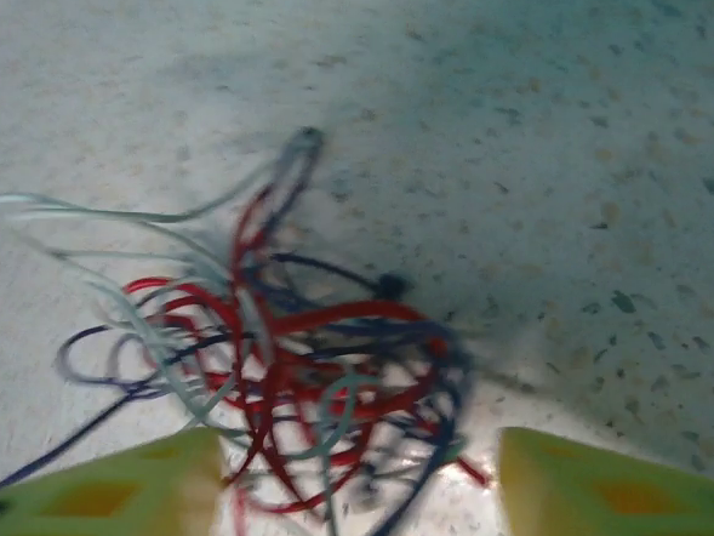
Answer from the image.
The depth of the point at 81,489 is 3 in.
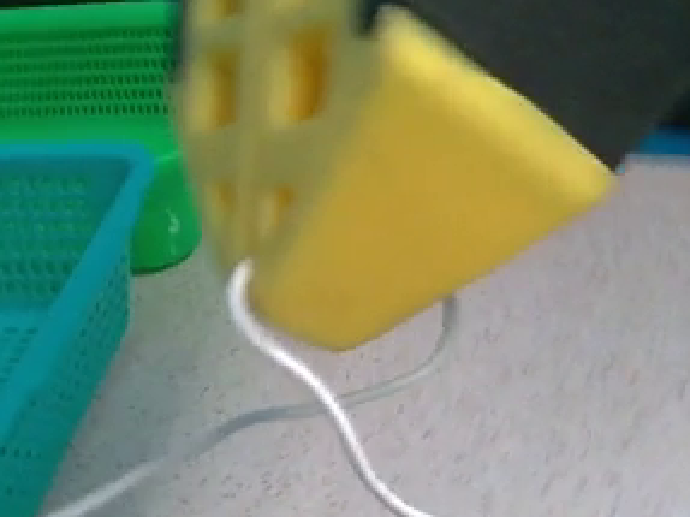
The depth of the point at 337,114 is 4 in.
